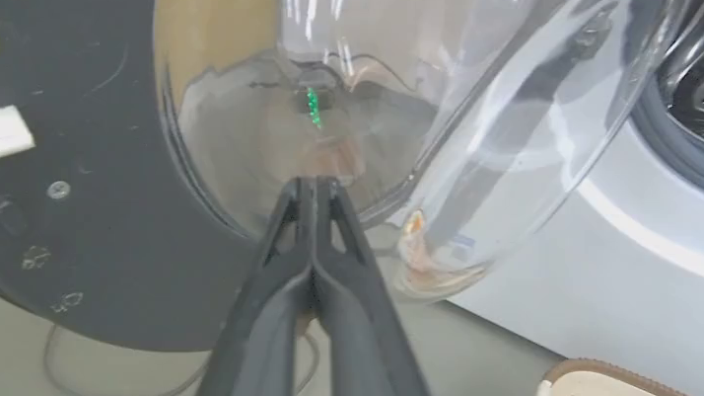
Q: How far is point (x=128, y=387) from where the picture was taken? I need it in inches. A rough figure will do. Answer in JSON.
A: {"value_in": 23}
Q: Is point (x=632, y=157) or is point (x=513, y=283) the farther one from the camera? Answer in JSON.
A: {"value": "point (x=513, y=283)"}
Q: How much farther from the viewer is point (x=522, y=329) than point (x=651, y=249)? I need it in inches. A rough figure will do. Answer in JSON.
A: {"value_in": 6}
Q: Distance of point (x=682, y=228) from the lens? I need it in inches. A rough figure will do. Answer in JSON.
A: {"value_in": 20}
